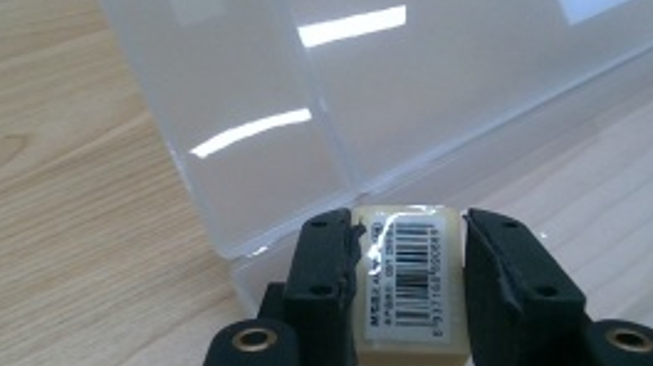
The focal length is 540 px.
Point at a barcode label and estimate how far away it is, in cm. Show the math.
Pixel: (404, 253)
Opposite edges: (367, 278), (446, 278)
Size in pixels = 446 - 367 = 79 px
Actual size ≈ 1.5 cm
Depth = focal length · actual size / size in pixels = 540 · 1.5 / 79 = 10.3 cm
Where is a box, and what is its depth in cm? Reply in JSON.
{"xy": [473, 68], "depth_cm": 16.9}
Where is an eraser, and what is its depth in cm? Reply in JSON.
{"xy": [409, 302], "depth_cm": 9.7}
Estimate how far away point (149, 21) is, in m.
0.12
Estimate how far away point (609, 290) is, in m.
0.16
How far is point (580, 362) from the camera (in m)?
0.07
